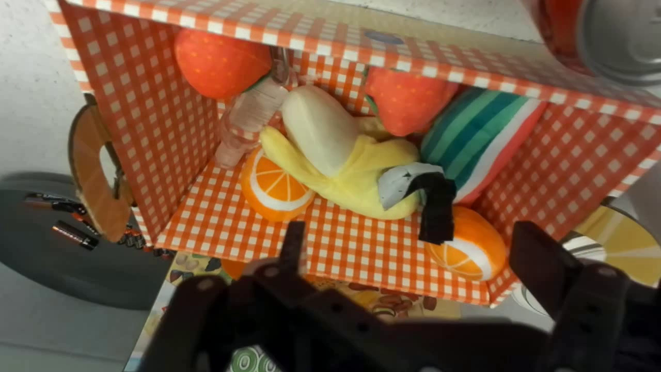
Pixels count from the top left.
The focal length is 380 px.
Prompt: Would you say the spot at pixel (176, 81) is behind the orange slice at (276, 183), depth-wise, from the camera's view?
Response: no

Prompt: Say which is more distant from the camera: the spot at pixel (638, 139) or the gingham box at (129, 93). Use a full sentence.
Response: Comparing the gingham box at (129, 93) and the spot at pixel (638, 139), the more distant object is the gingham box at (129, 93).

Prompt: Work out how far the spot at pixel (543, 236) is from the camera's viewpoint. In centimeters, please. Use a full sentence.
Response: The spot at pixel (543, 236) lies at roughly 13.8 cm from the camera.

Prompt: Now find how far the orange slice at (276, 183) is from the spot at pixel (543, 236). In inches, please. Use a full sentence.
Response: The 3D distance between the spot at pixel (543, 236) and the orange slice at (276, 183) comes to 6.8 in.

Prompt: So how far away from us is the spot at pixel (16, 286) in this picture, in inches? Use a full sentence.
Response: The range from the camera to the spot at pixel (16, 286) is 20.8 in.

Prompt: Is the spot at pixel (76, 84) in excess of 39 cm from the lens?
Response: no

